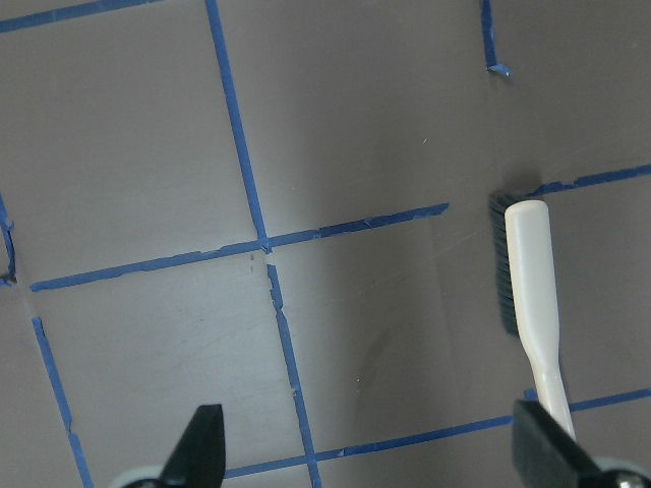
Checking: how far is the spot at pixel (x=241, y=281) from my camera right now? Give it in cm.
Looks like 47.8 centimeters.

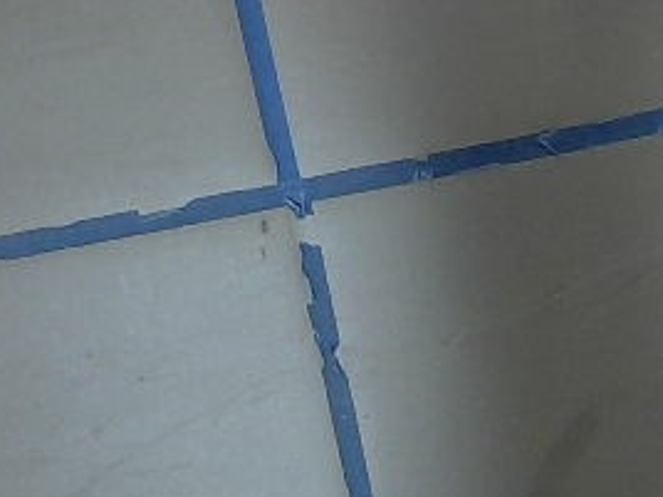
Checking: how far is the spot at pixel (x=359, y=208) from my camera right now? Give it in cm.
Looks like 47.4 centimeters.

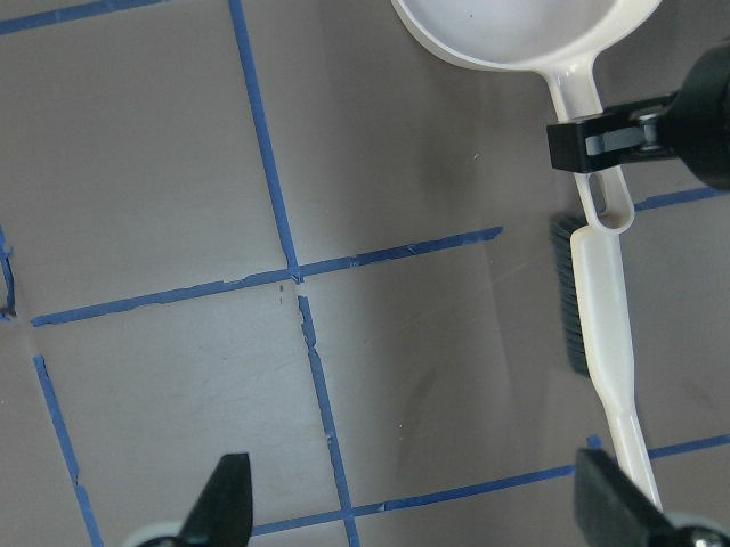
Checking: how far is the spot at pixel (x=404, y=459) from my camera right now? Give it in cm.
Looks like 51.3 centimeters.

